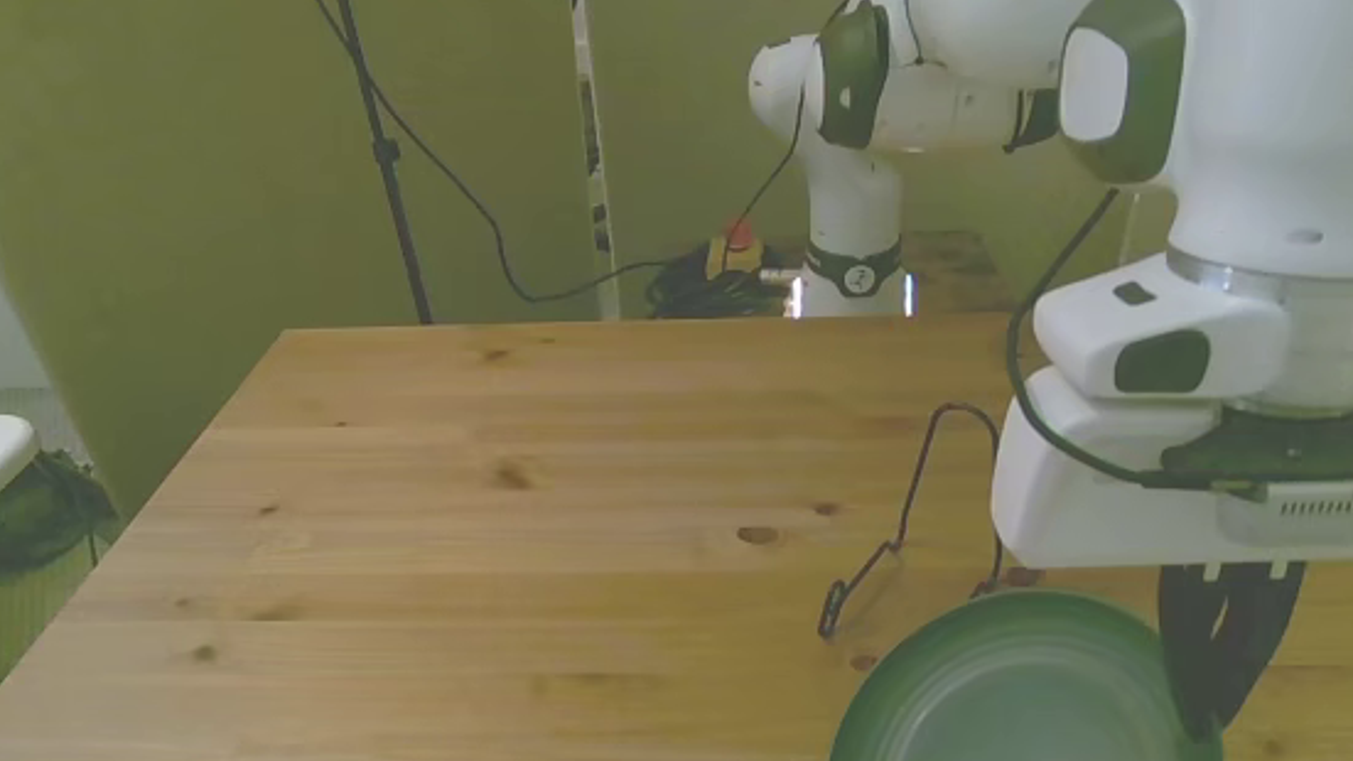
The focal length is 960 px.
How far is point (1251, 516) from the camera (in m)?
0.367
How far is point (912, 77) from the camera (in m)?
0.722
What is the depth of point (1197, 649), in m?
0.399
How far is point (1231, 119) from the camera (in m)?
0.314
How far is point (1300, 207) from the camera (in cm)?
30.7
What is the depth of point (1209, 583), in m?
0.387
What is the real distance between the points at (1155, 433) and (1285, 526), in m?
0.067
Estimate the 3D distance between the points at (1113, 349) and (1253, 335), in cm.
4.4
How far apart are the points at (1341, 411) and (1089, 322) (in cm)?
9.4
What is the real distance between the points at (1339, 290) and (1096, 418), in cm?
8.5
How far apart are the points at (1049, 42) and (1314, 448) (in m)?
0.304
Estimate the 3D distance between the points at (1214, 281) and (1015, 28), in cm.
29.2
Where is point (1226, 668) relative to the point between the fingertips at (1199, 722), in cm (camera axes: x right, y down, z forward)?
0.1, -3.0, -2.1
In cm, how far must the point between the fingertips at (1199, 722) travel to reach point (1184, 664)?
4.3
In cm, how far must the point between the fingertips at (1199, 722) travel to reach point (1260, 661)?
4.6
